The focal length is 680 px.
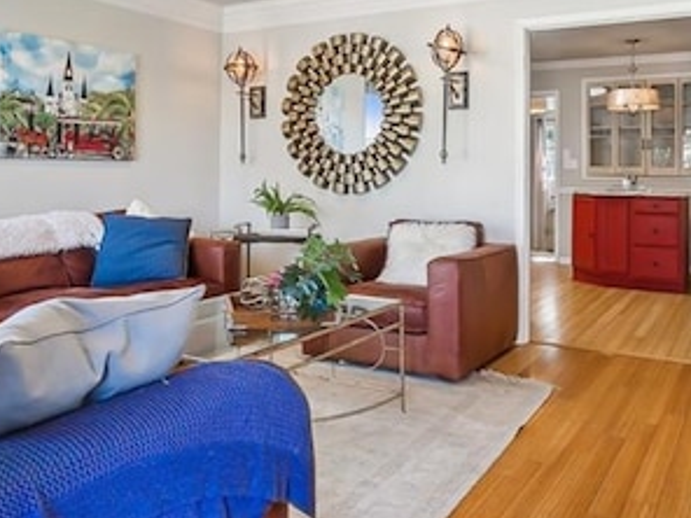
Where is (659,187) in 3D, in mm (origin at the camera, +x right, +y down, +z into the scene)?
(3399, -781, 7148)

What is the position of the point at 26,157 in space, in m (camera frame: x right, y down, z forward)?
(-1.90, -0.62, 4.09)

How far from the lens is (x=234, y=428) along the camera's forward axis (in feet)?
4.24

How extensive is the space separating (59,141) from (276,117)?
1585 mm

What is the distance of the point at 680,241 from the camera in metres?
6.24

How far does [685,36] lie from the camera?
6.16m

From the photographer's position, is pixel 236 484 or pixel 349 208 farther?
pixel 349 208

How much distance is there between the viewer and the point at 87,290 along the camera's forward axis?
3.74 m

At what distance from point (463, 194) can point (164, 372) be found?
3430 mm

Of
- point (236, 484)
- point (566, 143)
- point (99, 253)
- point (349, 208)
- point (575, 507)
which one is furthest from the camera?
point (566, 143)

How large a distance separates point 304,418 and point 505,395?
210cm

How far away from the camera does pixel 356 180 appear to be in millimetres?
4862

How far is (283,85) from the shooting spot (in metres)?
5.08

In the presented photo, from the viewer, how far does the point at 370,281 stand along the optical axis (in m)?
4.23

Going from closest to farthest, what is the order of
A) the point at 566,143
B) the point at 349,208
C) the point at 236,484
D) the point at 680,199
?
the point at 236,484, the point at 349,208, the point at 680,199, the point at 566,143

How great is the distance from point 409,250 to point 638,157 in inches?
168

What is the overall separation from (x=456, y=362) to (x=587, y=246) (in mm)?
3940

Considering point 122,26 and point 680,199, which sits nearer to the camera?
point 122,26

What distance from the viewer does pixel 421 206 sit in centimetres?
466

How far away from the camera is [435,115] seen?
4.52 meters

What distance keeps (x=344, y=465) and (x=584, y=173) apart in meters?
5.98

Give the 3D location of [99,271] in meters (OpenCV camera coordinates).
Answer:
(-1.37, 0.06, 3.88)

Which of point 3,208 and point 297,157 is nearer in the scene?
point 3,208
